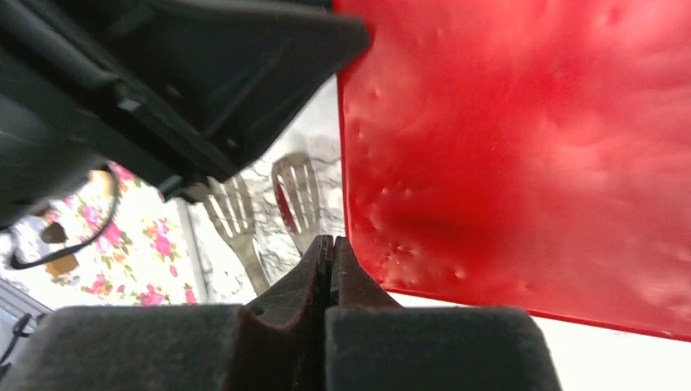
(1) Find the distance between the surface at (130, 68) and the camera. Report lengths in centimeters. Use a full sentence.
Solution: Looking through the camera, the surface at (130, 68) is about 10.4 cm away.
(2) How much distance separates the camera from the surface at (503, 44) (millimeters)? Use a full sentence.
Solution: The range from the camera to the surface at (503, 44) is 130 mm.
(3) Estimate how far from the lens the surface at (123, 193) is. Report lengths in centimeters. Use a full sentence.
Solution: The distance from the camera to the surface at (123, 193) is 36.6 cm.
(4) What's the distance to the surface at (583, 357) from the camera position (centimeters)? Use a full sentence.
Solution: The distance from the camera to the surface at (583, 357) is 21.9 cm.
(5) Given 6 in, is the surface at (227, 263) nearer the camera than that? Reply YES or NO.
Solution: NO
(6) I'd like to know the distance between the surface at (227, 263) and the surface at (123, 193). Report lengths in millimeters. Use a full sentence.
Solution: In the real scene, the surface at (227, 263) and the surface at (123, 193) are separated by 141 mm, point to point.
